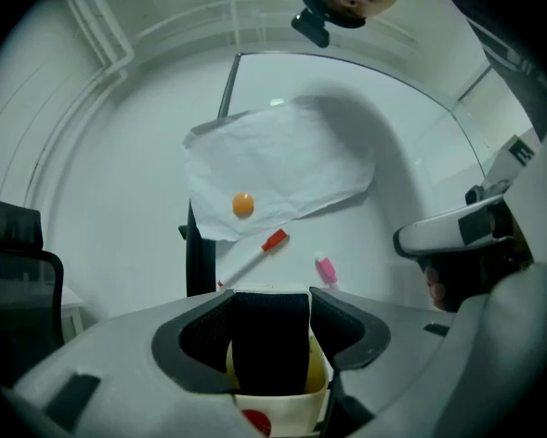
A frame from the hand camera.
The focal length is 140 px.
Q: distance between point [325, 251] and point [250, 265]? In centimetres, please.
Approx. 10.2 cm.
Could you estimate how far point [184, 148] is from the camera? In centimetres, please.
Approx. 19.8 cm.
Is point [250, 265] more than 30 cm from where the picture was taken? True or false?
False.
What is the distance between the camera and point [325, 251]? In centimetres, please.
Approx. 18.1 cm.
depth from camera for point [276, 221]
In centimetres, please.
Approx. 18.7 cm.
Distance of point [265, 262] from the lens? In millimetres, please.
Approx. 176 mm.
